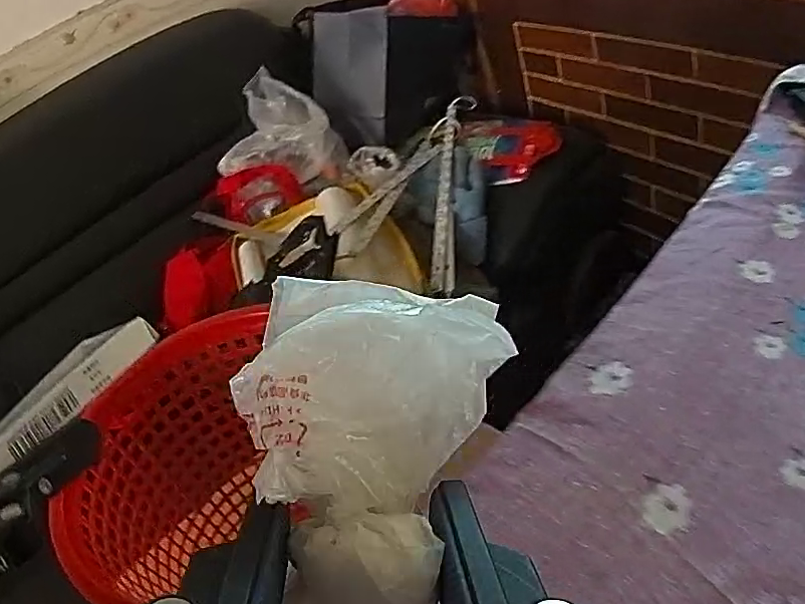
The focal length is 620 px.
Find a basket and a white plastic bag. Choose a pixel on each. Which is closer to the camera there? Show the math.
Basket: at (167, 488), depth: about 39.0 cm
White plastic bag: at (290, 134), depth: about 98.4 cm
Depths: 39.0 < 98.4
Closer: basket
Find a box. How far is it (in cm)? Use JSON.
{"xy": [111, 352], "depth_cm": 24.0}
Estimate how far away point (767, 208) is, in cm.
36.6
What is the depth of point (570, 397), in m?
0.305
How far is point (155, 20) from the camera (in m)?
1.193
